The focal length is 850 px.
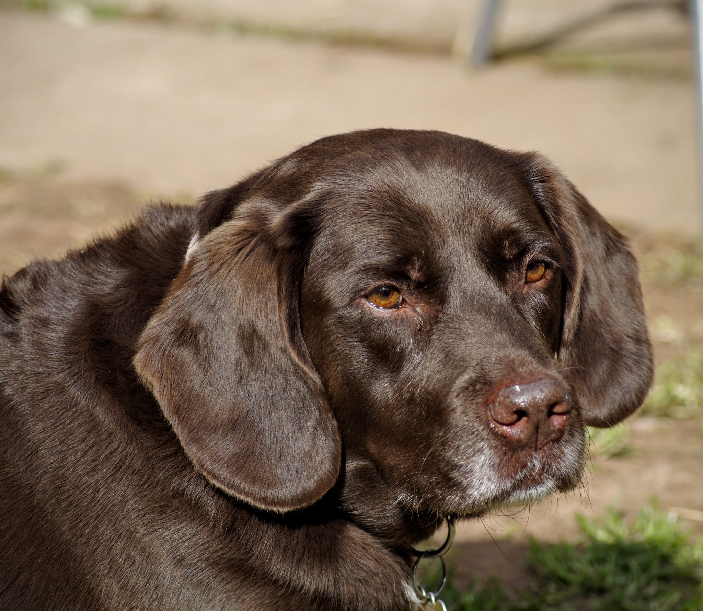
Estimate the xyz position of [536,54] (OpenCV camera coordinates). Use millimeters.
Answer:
(2245, -3042, 10344)

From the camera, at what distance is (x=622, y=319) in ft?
9.87

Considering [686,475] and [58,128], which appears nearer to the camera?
[686,475]

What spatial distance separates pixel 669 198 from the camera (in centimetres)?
768

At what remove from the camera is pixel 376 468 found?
2.72 meters

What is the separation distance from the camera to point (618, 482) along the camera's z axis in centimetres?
438

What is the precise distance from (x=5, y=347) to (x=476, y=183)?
5.06 ft

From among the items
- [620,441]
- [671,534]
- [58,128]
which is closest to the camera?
[671,534]

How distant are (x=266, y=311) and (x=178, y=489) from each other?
0.57 meters

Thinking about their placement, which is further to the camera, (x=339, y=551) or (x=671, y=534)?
(x=671, y=534)

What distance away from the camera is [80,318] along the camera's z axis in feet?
8.62

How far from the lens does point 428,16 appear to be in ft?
36.3

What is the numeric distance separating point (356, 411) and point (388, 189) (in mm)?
687

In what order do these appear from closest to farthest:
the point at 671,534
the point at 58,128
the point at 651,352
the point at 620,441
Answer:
1. the point at 651,352
2. the point at 671,534
3. the point at 620,441
4. the point at 58,128

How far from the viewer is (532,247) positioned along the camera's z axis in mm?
2707

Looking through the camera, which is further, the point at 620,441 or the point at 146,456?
the point at 620,441

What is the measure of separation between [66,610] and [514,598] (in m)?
1.97

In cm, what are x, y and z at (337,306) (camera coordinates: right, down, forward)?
(-4, 0, 254)

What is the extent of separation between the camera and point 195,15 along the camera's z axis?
11047 mm

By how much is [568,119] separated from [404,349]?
7.01 metres

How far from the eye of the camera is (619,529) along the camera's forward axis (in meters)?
3.98

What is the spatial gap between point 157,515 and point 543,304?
1.35m

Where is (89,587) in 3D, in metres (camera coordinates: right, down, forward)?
(-0.74, 0.80, 2.41)
